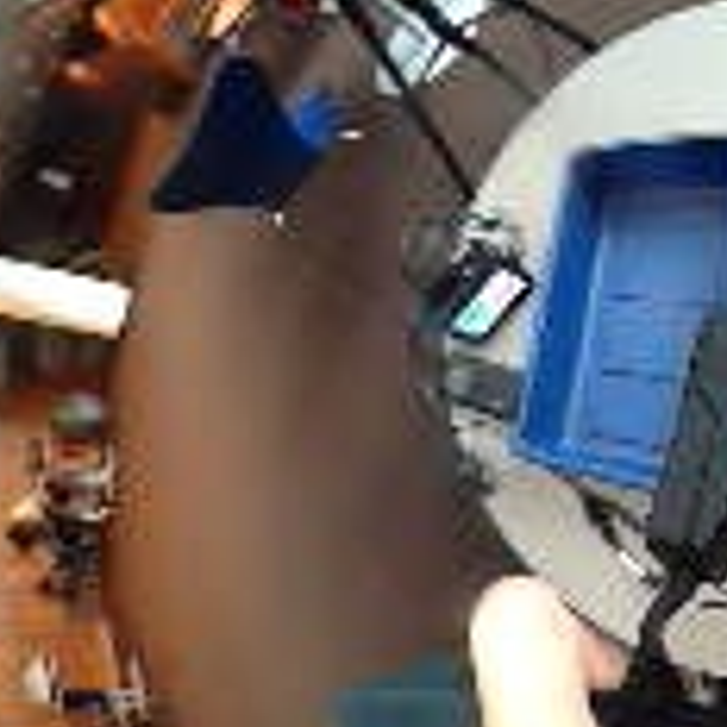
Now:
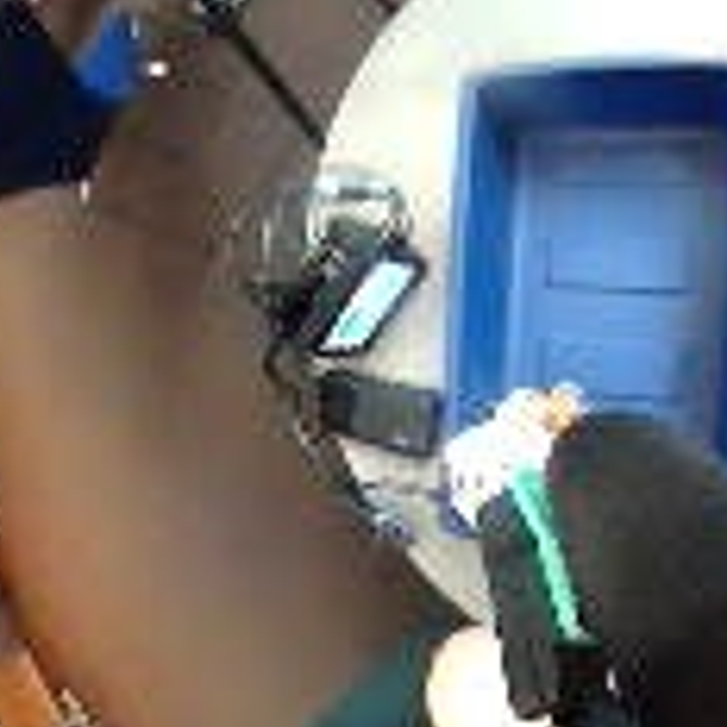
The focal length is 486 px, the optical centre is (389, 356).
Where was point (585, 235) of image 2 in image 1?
[645, 260]
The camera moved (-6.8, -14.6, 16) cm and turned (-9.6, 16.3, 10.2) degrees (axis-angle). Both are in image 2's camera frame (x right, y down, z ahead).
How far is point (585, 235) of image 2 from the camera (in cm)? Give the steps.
Match in image 1: (645, 260)
Lens distortion: too large to triangulate
Depth by eye ≈ 44.8 cm
